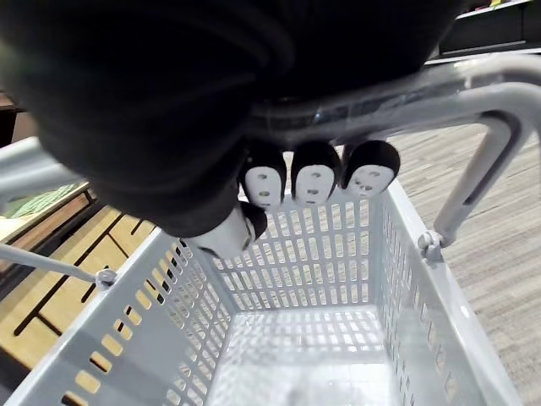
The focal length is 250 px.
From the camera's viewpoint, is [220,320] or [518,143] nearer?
[518,143]

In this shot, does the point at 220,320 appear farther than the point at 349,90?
Yes

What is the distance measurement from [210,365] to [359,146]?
348 mm

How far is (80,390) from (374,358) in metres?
0.30

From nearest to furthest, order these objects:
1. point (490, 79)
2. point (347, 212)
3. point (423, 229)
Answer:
1. point (490, 79)
2. point (423, 229)
3. point (347, 212)

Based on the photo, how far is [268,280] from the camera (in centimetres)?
37.3

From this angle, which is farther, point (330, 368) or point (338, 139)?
point (330, 368)

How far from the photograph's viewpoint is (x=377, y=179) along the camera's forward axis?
85 millimetres

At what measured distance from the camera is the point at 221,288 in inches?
14.88

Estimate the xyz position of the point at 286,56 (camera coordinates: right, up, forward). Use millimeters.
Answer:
(5, 34, 55)

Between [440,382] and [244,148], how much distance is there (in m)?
0.15

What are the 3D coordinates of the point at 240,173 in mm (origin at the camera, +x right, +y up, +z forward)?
(-7, 12, 81)

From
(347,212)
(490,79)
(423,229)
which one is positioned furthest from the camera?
(347,212)

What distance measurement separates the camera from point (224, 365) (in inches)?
13.52

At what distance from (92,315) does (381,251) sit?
0.28 metres

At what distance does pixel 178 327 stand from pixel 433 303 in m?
0.25

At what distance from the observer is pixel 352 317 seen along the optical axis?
350mm

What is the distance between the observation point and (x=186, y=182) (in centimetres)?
6.2

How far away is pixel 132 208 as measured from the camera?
0.218ft

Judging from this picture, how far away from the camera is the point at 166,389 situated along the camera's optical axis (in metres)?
0.26

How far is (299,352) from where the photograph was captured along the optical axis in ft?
1.10

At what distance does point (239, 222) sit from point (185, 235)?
2.0 centimetres

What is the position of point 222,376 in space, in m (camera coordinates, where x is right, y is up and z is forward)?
(-0.054, -0.214, 0.333)
